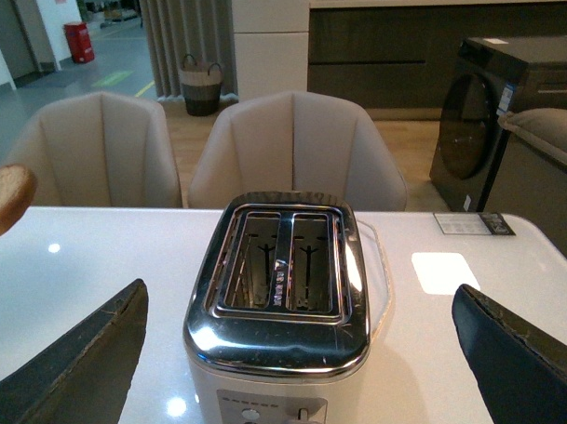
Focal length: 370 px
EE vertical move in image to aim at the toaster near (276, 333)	down
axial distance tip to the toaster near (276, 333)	5 inches
